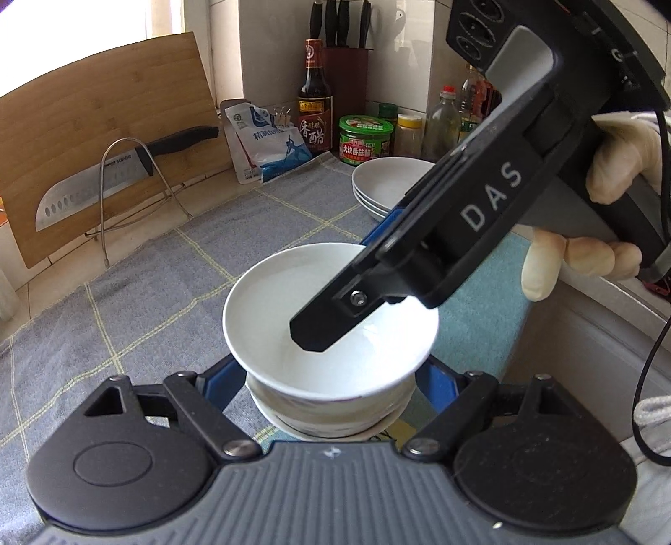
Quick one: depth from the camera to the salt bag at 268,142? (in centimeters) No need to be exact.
51 cm
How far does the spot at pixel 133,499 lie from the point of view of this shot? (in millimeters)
36 mm
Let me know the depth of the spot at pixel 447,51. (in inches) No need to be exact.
19 in
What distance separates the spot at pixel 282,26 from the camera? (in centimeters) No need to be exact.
48 cm
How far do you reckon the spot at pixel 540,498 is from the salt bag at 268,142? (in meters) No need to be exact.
0.57 m
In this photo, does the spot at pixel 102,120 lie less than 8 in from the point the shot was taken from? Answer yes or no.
No
